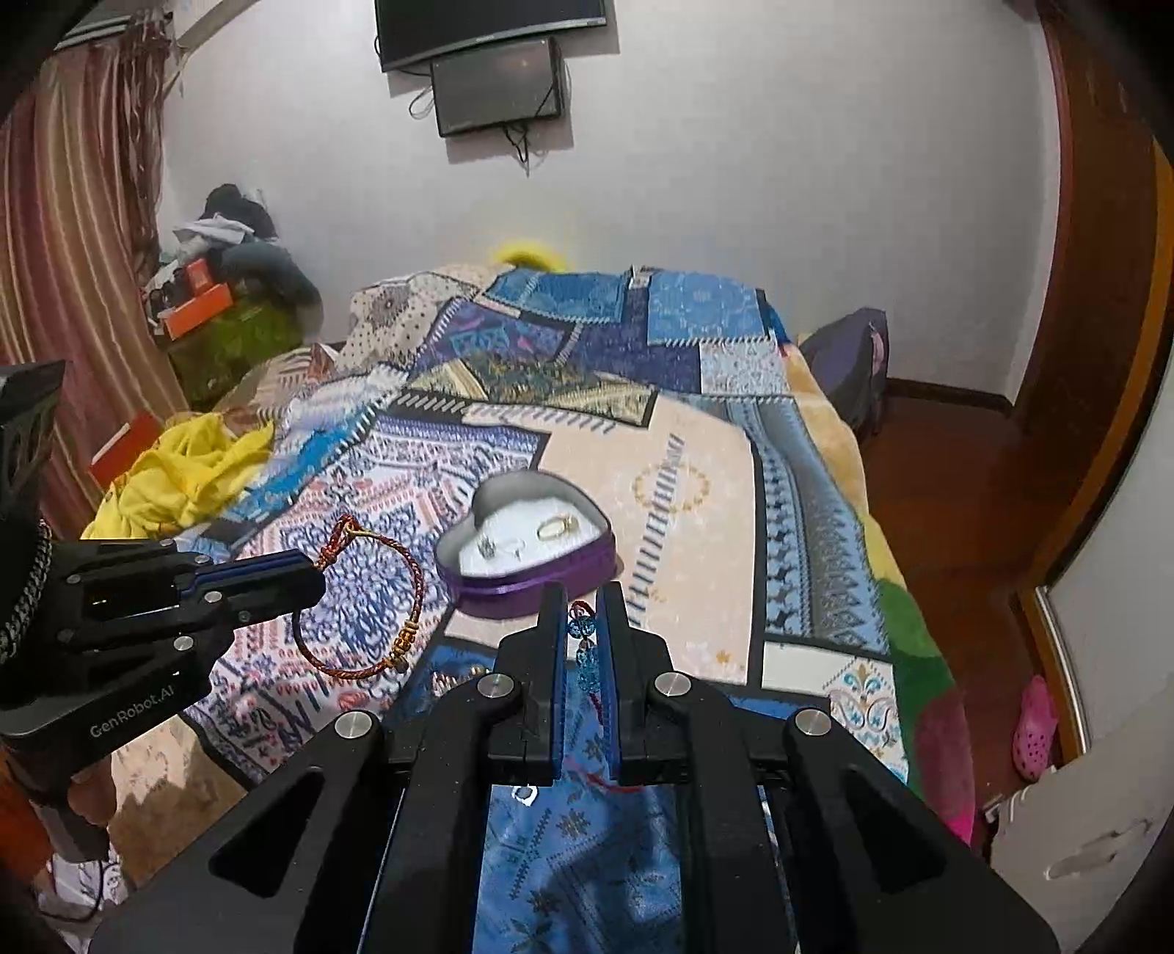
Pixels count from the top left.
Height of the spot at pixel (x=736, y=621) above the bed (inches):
0.0
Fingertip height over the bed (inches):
3.6
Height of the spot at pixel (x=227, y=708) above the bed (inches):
1.1
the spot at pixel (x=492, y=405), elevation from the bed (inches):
0.7
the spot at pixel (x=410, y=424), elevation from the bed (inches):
0.8
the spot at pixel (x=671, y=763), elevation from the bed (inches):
4.7
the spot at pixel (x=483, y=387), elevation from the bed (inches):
1.0
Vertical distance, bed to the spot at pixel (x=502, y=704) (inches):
5.0
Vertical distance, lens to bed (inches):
7.8
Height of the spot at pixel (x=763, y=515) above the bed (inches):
0.0
